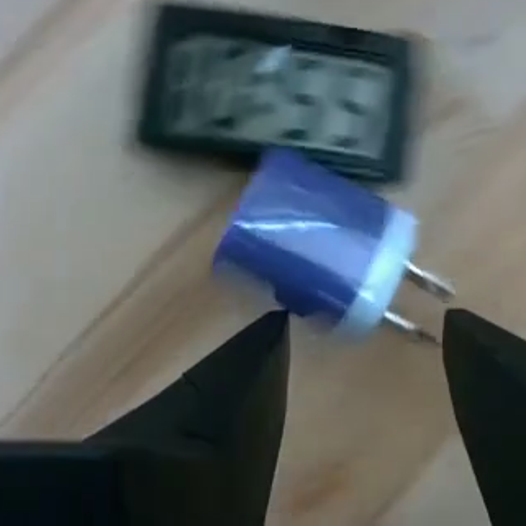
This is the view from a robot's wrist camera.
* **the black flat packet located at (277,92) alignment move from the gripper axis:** 20 mm to the left; 45 mm up
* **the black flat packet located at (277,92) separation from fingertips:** 56 mm
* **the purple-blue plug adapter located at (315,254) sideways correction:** 11 mm to the left
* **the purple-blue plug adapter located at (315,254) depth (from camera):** 103 mm
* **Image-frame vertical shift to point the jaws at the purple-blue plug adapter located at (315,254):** up
